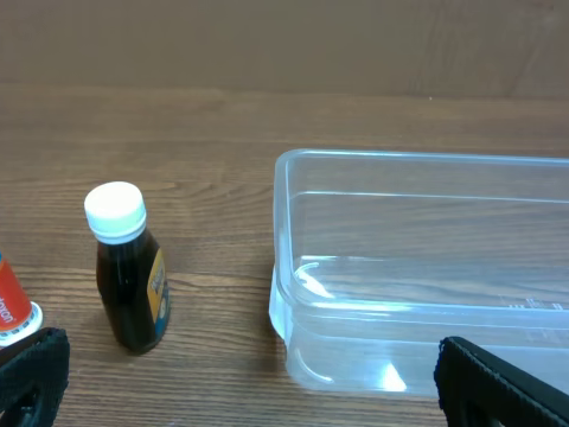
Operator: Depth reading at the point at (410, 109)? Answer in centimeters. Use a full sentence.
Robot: The range from the camera to the point at (410, 109) is 56.4 centimeters.
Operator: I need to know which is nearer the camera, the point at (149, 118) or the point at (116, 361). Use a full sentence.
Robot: The nearer to the camera, of the point at (149, 118) and the point at (116, 361), is the point at (116, 361).
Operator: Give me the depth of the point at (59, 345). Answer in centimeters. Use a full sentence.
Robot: Measured from the camera, the point at (59, 345) is 8.8 centimeters away.
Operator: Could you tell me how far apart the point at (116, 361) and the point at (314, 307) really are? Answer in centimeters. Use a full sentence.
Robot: The distance of the point at (116, 361) from the point at (314, 307) is about 14.9 centimeters.
